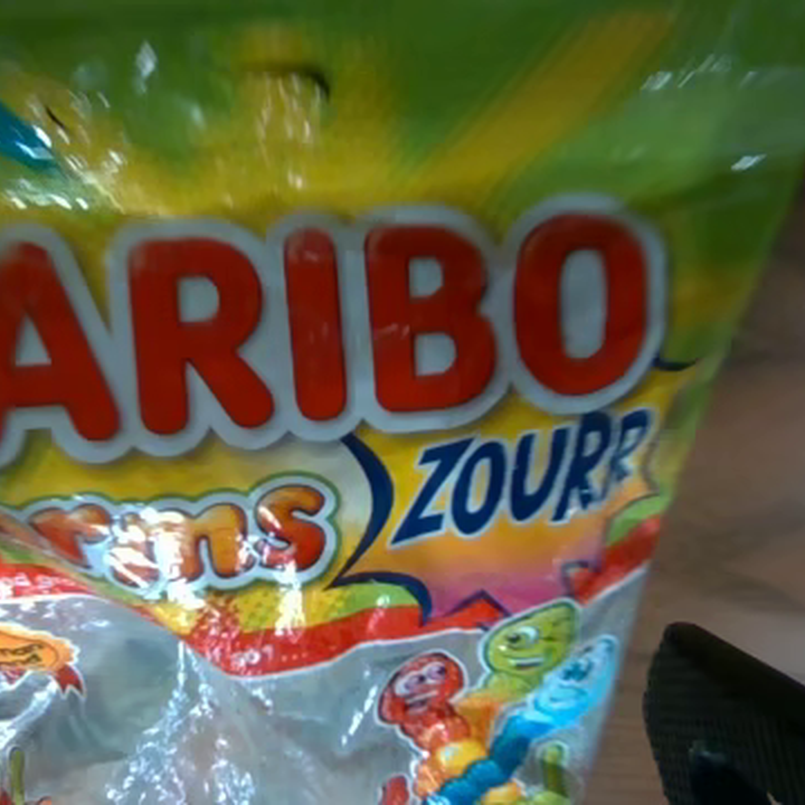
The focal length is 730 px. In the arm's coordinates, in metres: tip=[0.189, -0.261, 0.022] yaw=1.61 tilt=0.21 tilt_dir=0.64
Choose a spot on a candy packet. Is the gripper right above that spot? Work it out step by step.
Candy packet: pixel (200, 305)
Going straight down, the gripper lands at: (292, 598)
Gap right in the picture ~ -0.009 m
Gap up in the picture ~ 0.043 m
Picture right, in the arm's axes = (cos(yaw), sin(yaw)) = (cos(1.61), sin(1.61)) = (-0.039, 0.999)
Picture up, in the arm's axes = (-sin(yaw), cos(yaw)) = (-0.999, -0.039)
Move = gap right * picture right + gap up * picture up = -0.009 * (-0.039, 0.999) + 0.043 * (-0.999, -0.039) = (-0.043, -0.011) m
Target = tip + move = (0.189, -0.261) + (-0.043, -0.011) = (0.146, -0.272) m
Length of the move = sqrt((-0.043)**2 + (-0.011)**2) = 0.044 m
Lined up (within 0.02 m)? 0.044 >= 0.02, so no
